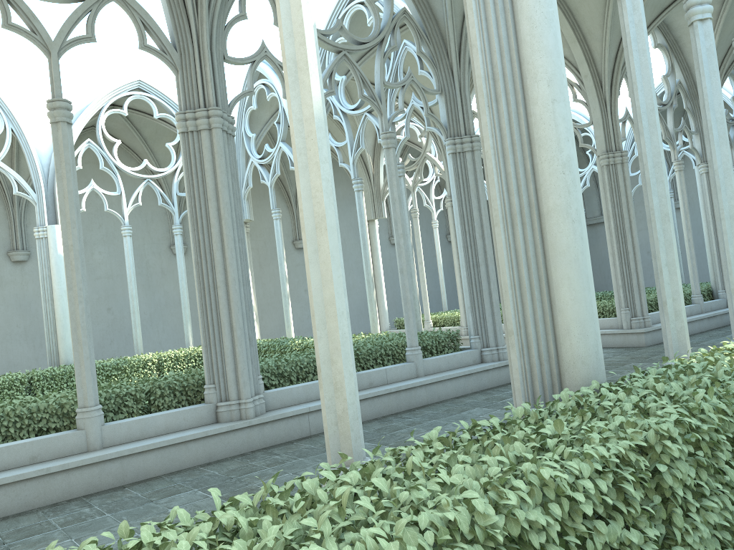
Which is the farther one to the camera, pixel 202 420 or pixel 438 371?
pixel 438 371

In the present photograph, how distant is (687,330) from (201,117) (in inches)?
223

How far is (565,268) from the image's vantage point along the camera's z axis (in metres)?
3.82

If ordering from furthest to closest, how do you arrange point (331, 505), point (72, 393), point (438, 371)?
point (438, 371), point (72, 393), point (331, 505)

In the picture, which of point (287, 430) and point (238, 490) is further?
point (287, 430)

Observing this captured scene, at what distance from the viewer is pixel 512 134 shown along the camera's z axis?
3.93 meters

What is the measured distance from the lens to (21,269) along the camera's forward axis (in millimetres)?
17705

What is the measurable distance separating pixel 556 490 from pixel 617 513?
38 centimetres

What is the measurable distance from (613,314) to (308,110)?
12.5m

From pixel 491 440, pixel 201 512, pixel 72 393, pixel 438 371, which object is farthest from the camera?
pixel 438 371

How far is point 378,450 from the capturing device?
272 centimetres

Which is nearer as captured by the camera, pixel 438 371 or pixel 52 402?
pixel 52 402

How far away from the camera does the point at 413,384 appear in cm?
888

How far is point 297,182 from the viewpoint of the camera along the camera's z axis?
10.0 ft

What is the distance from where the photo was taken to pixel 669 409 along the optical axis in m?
2.85

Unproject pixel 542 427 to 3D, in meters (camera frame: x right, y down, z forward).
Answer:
(0.80, 0.70, 2.90)

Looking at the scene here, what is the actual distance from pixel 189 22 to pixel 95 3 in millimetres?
1062

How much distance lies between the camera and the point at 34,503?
5923mm

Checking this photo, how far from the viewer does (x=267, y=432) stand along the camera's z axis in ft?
24.5

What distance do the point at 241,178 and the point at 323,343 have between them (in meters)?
14.3

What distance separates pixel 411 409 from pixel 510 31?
232 inches

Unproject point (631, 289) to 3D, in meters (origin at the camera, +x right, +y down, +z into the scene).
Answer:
(5.50, 0.31, 13.21)

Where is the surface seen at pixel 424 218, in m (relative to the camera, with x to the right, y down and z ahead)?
(2.49, -2.46, 27.48)
